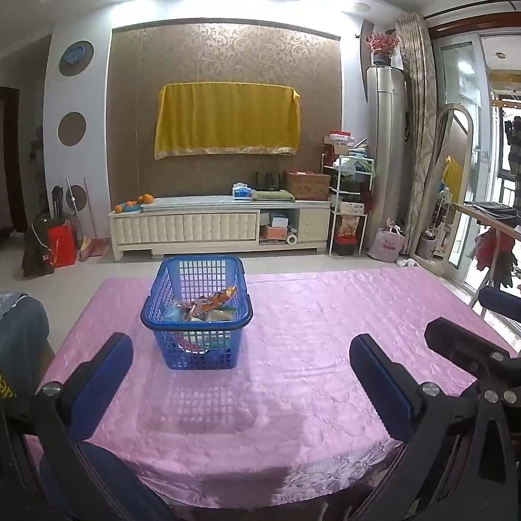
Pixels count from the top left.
**Depth to the metal rack, please.**
177.8 centimeters.

**Tell me if the blue plastic basket would slide into a 41 centimeters opening without touching the sides. Yes or no?**
Yes.

**I want to know how far the blue plastic basket is from the camera.**
37.1 centimeters.

**Can you tell me whether the pink quilted tablecloth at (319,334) or the white TV cabinet is closer to the camera?**
The pink quilted tablecloth.

